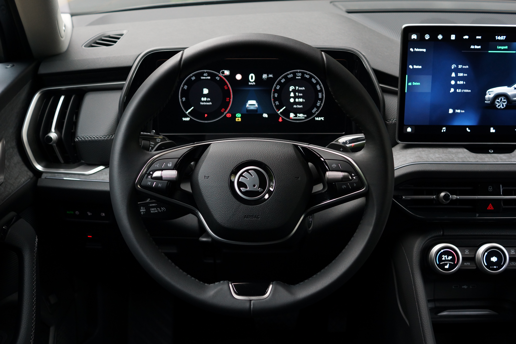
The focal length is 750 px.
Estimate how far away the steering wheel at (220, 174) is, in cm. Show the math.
Edge pixels: (109, 174), (393, 174)
Physical size ~ 37.8 cm
Size in the image = 393 - 109 = 284 px
Depth = focal length * physical size / size in the image = 750 * 37.8 / 284 = 99.8 cm
